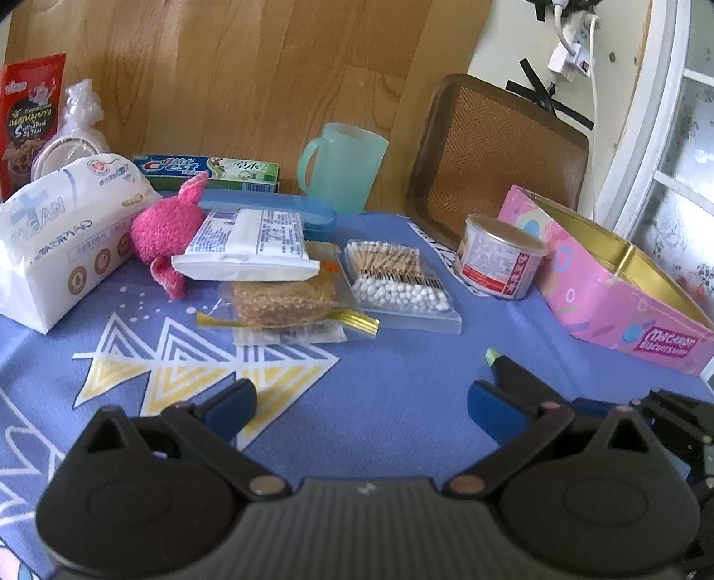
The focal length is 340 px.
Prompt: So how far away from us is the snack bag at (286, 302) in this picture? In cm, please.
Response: 17.6

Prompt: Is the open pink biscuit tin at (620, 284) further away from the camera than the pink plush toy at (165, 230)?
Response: yes

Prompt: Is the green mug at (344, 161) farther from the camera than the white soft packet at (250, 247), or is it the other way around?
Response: green mug

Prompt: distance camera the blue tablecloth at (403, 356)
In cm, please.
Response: 19.7

